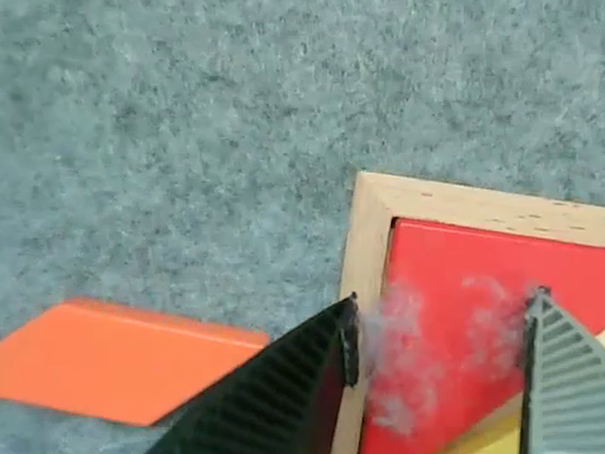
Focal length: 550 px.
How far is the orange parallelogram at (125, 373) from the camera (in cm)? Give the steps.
True span: about 2.6 cm
Edges: (116, 421), (138, 309)
Span in the image = sqrt((138 - 116)^2 + (421 - 309)^2) = 114 px
Depth = focal length * true span / span in the image = 550 * 2.6 / 114 = 12.5 cm
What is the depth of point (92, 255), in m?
0.137
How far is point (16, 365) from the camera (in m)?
0.127
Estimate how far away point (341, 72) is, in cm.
13.7
